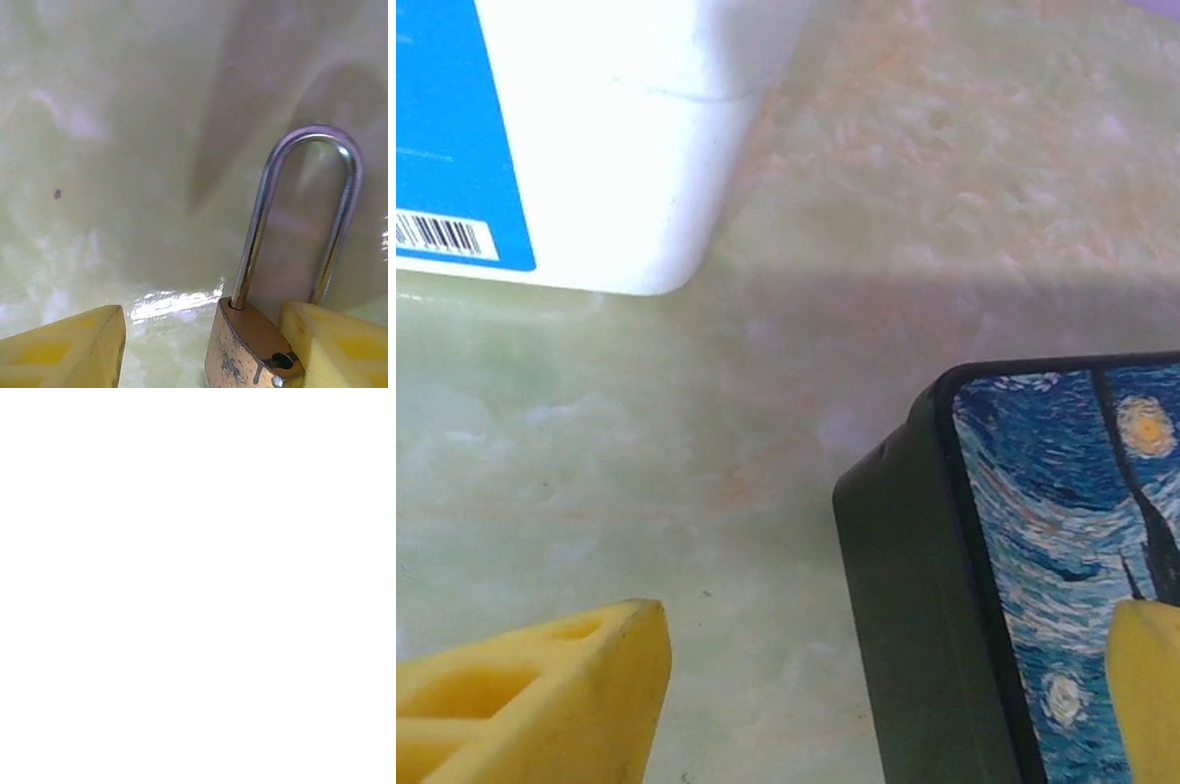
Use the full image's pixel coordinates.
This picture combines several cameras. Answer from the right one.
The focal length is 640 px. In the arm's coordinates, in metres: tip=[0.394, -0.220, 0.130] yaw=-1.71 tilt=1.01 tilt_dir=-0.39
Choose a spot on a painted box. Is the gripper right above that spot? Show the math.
Painted box: pixel (1172, 490)
Going straight down, the gripper lands at: (747, 645)
Error right in the image ≈ 0.085 m
Error up in the image ≈ 0.033 m
Image right, in the arm's axes = (cos(yaw), sin(yaw)) = (cos(-1.71), sin(-1.71)) = (-0.139, -0.990)
Image up, in the arm's axes = (-sin(yaw), cos(yaw)) = (0.990, -0.139)
Move = error right × image right + error up × image up = 0.085 × (-0.139, -0.990) + 0.033 × (0.990, -0.139) = (0.021, -0.089) m
New position = tip + move = (0.394, -0.220) + (0.021, -0.089) = (0.415, -0.309) m
Length of the move = √(0.021² + (-0.089)²) = 0.091 m
Lined up (within 0.02 m)? 0.091 ≥ 0.02, so no
